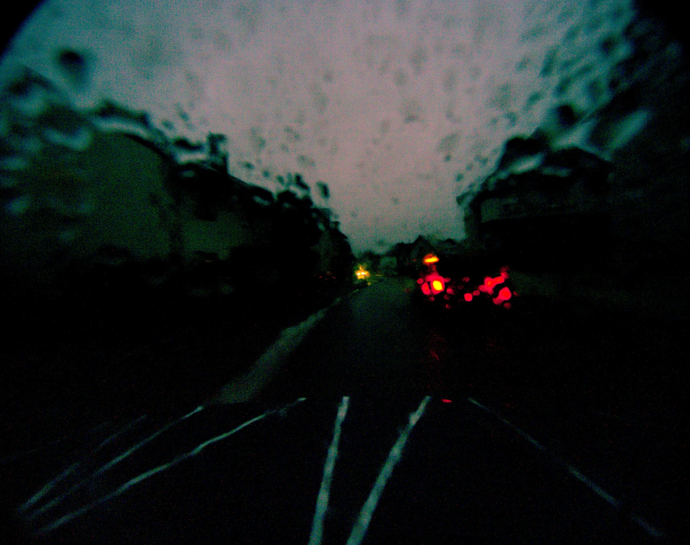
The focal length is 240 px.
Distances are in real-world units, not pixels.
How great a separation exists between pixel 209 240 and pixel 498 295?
11.6m

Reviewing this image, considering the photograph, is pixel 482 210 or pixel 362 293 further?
pixel 482 210

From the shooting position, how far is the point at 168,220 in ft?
30.1

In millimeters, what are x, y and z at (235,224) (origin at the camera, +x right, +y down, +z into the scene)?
(-6041, -2755, 13240)

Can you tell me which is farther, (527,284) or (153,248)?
(527,284)

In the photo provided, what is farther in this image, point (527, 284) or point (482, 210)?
point (482, 210)

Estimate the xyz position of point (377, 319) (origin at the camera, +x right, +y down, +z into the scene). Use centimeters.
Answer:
(112, 159, 875)

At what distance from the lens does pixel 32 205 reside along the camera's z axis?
33.2 feet

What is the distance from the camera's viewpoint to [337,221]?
158ft

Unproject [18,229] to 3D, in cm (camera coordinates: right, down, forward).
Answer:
(-1395, -195, 1032)

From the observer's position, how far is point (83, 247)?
9824mm

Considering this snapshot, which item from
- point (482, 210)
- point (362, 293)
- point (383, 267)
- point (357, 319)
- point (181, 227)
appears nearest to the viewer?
point (357, 319)

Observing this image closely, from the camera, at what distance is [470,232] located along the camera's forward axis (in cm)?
2530

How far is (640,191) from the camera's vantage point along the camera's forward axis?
9189 mm

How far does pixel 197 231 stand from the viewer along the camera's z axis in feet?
34.6

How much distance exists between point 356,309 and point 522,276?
26.2ft

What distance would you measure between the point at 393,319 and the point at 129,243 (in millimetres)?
10551

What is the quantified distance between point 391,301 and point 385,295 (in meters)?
3.27

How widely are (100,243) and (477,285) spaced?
543 inches

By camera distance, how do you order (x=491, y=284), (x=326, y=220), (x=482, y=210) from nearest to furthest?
1. (x=491, y=284)
2. (x=482, y=210)
3. (x=326, y=220)

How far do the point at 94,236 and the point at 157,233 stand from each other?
2.92 m

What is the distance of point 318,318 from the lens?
348 inches

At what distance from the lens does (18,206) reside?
10243 mm
